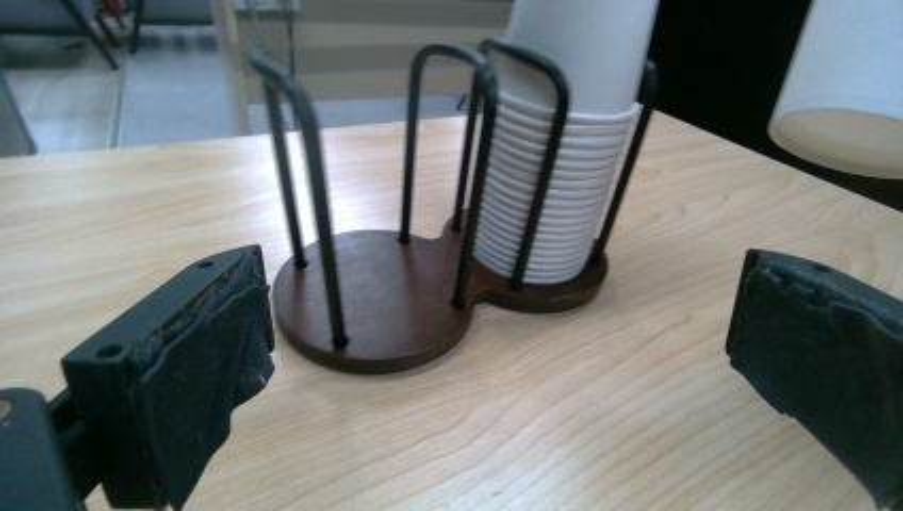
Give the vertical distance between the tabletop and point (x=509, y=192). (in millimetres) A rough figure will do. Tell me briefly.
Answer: It's 65 mm up.
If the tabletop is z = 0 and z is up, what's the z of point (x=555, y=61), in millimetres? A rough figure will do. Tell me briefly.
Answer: It's 130 mm up.
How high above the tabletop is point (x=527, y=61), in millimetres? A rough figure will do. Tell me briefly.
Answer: Its height is 129 mm.
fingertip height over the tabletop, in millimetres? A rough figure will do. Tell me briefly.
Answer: The tips are 102 mm up.
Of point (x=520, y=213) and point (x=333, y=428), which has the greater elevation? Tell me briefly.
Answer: Point (x=520, y=213) is higher.
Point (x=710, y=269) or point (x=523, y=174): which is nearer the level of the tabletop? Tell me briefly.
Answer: Point (x=710, y=269) is lower.
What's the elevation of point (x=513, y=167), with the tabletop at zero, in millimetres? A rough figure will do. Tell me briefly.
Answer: Its height is 78 mm.
